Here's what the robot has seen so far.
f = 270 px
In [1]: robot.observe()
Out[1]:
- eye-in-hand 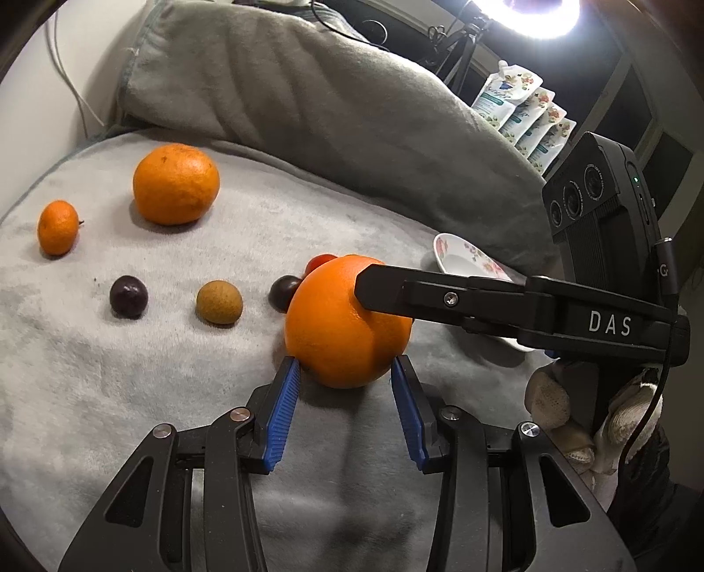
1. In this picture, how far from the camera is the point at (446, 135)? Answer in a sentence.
The point at (446, 135) sits 288 millimeters from the camera.
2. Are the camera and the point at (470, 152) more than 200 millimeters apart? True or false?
true
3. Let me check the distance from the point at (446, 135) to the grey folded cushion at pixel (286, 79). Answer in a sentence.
Measured point to point, the point at (446, 135) and the grey folded cushion at pixel (286, 79) are 207 millimeters apart.
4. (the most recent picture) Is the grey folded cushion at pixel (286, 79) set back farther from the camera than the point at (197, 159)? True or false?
true
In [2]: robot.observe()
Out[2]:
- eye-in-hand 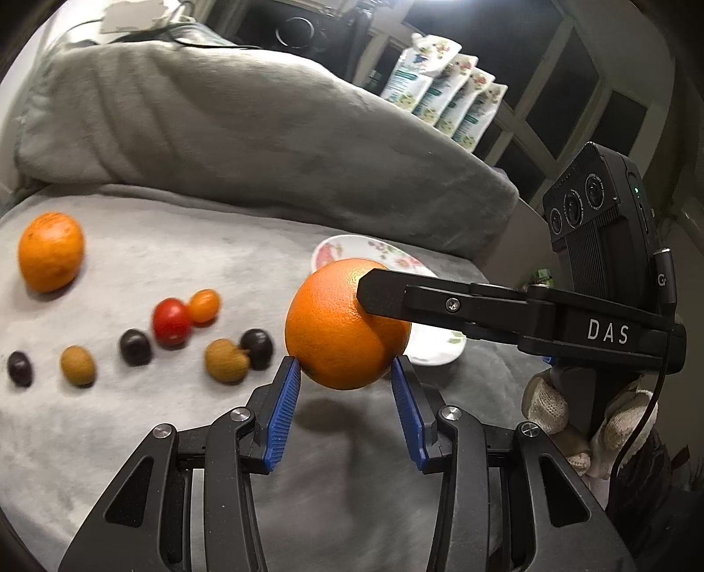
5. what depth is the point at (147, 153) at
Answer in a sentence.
Looking through the camera, the point at (147, 153) is about 215 millimeters away.
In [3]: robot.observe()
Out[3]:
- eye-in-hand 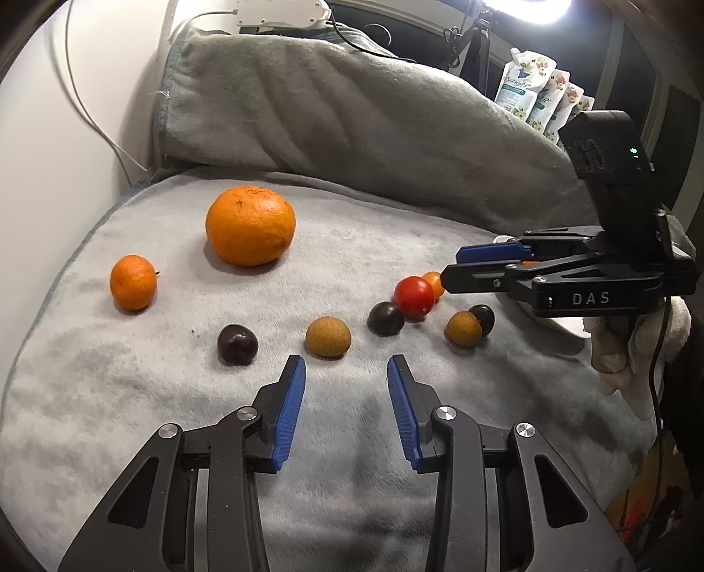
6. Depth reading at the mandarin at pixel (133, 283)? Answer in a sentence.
By my estimate, the mandarin at pixel (133, 283) is 134 millimeters from the camera.
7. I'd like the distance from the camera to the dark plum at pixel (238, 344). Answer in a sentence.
The dark plum at pixel (238, 344) lies at roughly 137 millimeters from the camera.
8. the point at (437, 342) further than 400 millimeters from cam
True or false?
false
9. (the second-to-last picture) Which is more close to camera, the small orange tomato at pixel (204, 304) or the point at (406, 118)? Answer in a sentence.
Of the small orange tomato at pixel (204, 304) and the point at (406, 118), nearest the camera position is the small orange tomato at pixel (204, 304).
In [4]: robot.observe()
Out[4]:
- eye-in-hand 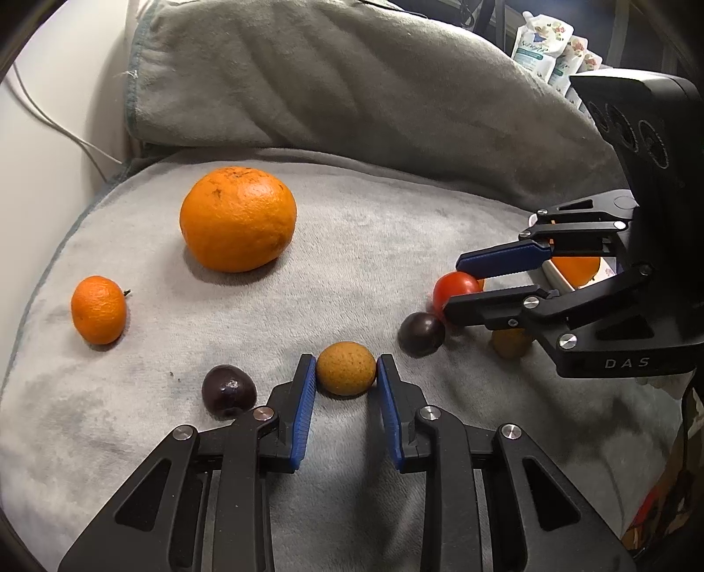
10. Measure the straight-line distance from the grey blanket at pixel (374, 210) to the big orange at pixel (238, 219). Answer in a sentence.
The grey blanket at pixel (374, 210) and the big orange at pixel (238, 219) sit about 132 millimeters from each other.
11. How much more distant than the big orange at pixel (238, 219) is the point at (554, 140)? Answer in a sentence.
The extra depth of the point at (554, 140) over the big orange at pixel (238, 219) is 114 millimeters.
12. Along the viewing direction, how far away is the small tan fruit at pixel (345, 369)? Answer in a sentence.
In this image, the depth of the small tan fruit at pixel (345, 369) is roughly 110 millimeters.
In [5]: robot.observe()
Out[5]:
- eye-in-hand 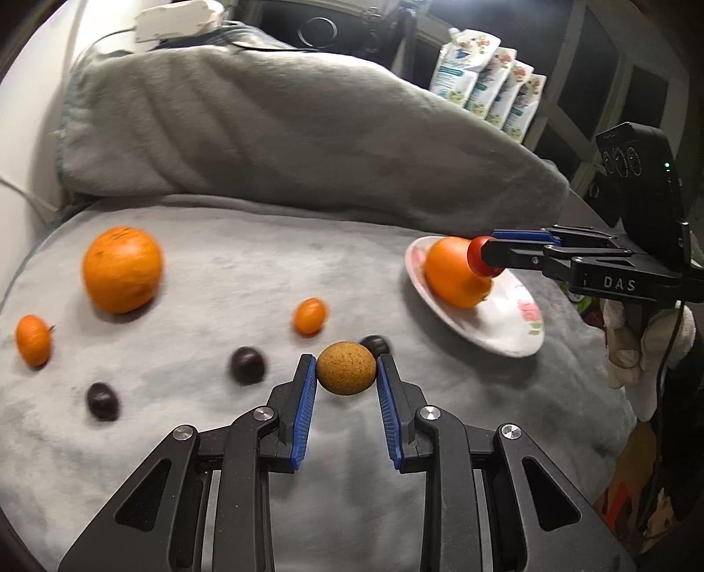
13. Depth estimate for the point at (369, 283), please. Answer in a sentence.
The depth of the point at (369, 283) is 262 millimeters.
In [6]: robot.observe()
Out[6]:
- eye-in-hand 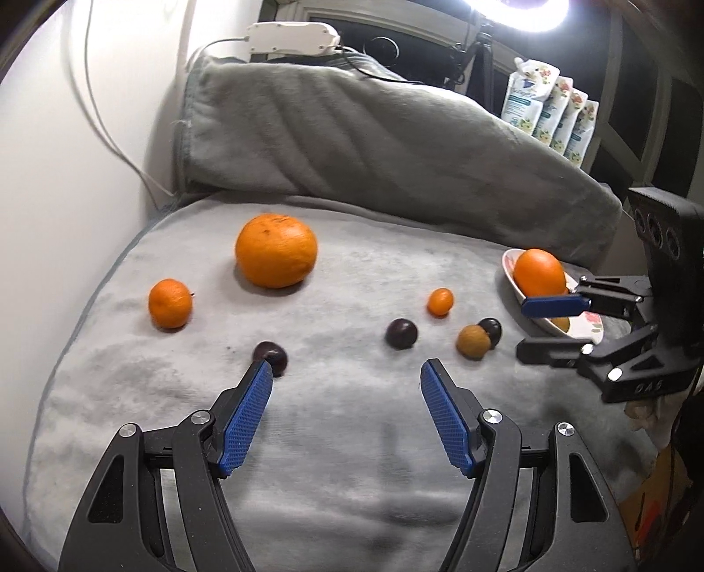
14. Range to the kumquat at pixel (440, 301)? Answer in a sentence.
Relative to the camera, the kumquat at pixel (440, 301) sits at a depth of 236 millimeters.
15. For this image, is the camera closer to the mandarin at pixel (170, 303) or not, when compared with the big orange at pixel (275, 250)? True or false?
true
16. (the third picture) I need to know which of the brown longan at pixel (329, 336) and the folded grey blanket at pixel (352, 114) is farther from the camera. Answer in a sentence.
Checking the brown longan at pixel (329, 336) against the folded grey blanket at pixel (352, 114), the farther from the camera turns out to be the folded grey blanket.
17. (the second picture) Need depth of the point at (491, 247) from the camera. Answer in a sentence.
In camera coordinates, the point at (491, 247) has a depth of 554 millimeters.
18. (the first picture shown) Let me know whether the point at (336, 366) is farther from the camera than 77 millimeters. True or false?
true
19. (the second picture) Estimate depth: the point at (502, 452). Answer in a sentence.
Relative to the camera, the point at (502, 452) sits at a depth of 62 millimeters.
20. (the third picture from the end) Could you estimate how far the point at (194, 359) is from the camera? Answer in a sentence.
From the lens, the point at (194, 359) is about 113 millimeters away.
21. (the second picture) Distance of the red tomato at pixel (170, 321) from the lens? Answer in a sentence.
The distance between the lens and the red tomato at pixel (170, 321) is 149 millimeters.
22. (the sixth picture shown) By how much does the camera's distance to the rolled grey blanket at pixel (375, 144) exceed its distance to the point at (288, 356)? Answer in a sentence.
Compared with the point at (288, 356), the rolled grey blanket at pixel (375, 144) is farther from the lens by 125 millimeters.
